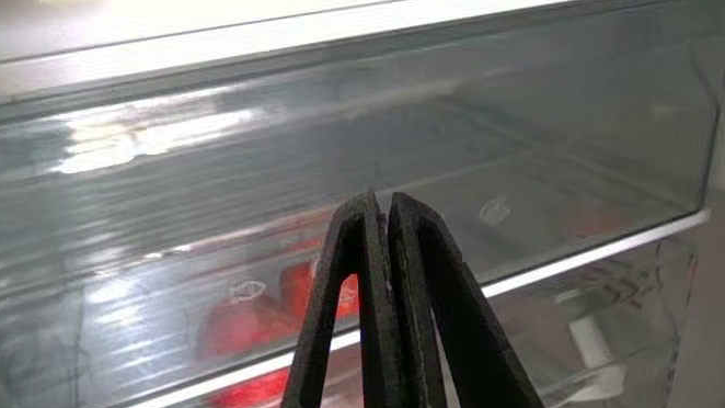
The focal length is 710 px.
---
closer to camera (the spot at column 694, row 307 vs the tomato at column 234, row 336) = tomato at column 234, row 336
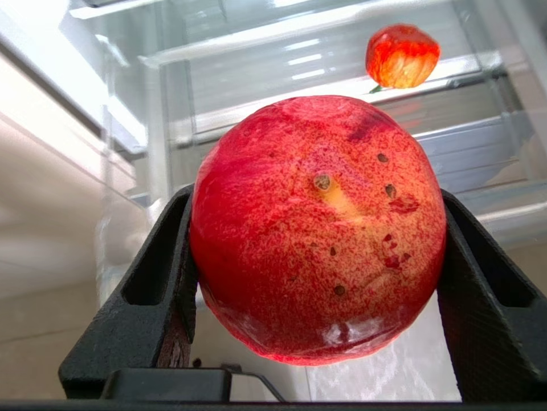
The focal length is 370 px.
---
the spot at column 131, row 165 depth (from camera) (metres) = 0.38
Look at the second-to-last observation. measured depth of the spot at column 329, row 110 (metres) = 0.29
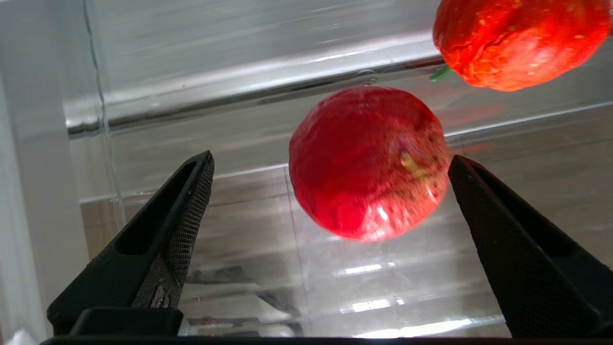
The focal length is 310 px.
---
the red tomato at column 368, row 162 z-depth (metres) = 0.12
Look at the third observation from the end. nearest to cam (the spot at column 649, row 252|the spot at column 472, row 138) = spot at column 472, row 138
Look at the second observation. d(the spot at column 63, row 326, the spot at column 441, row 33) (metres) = 1.40
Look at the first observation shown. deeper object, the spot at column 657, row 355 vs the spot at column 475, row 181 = spot at column 657, row 355
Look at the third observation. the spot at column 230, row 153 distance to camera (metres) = 0.27
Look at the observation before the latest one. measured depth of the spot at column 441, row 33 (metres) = 0.45
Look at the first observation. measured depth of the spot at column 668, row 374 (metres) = 0.44
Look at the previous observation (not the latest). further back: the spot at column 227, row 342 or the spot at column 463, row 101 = spot at column 227, row 342
